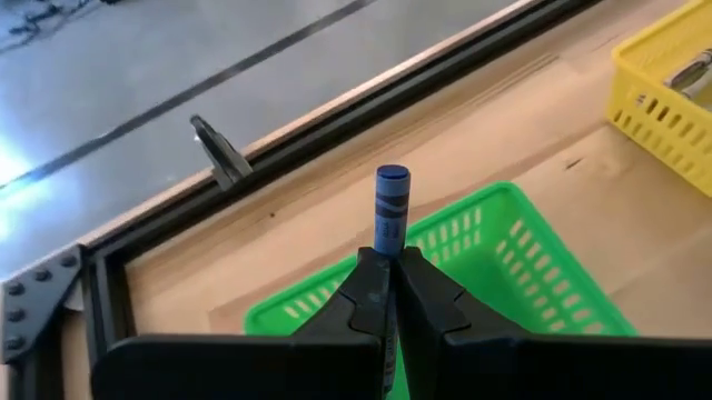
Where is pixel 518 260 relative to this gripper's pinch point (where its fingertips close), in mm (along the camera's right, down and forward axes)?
(79, 13, 89)

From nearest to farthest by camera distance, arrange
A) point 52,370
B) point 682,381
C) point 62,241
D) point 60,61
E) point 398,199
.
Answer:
point 682,381, point 398,199, point 52,370, point 62,241, point 60,61

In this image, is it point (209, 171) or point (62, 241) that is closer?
point (209, 171)

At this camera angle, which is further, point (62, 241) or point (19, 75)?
point (19, 75)

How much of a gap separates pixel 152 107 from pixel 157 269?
5.774 feet

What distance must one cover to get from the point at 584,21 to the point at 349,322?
0.341 metres

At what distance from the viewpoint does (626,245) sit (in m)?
0.211

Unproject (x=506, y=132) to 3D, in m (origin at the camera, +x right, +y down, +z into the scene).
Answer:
(0.108, -0.051, 0.260)

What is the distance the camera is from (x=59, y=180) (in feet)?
5.359

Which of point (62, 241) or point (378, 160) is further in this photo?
point (62, 241)

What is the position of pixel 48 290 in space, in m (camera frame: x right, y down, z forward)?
(-0.218, 0.062, 0.250)

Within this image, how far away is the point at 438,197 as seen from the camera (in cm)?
24.8

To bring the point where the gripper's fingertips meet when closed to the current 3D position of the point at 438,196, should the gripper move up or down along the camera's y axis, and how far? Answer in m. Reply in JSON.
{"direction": "up", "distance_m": 0.024}

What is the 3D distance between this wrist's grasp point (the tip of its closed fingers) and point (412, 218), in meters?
0.139

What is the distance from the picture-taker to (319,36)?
1.712 metres

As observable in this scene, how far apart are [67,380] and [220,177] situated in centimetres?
16.5

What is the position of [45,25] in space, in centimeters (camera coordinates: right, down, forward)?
(-199.5, -113.5, 227.3)

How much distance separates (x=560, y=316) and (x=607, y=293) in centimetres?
4.4

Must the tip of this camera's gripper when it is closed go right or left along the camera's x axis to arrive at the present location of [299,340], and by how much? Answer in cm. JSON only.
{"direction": "left", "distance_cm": 1.6}

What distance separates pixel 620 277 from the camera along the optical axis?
204 mm

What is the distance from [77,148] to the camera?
5.589 ft

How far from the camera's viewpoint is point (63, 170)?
5.438 feet

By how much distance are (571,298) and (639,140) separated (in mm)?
134

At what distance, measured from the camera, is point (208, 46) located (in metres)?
1.855

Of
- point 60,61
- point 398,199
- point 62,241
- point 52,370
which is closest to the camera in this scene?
point 398,199

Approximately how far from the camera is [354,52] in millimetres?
1615

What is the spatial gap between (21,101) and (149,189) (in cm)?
119.2
